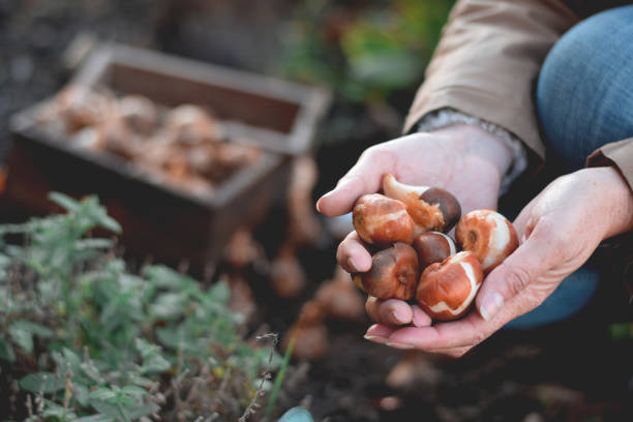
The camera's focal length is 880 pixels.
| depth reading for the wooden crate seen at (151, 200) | 85.0 cm |
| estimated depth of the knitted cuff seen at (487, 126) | 64.7 cm |
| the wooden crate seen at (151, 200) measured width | 22.4 cm |
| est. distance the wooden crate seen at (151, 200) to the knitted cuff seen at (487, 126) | 35.3 cm |
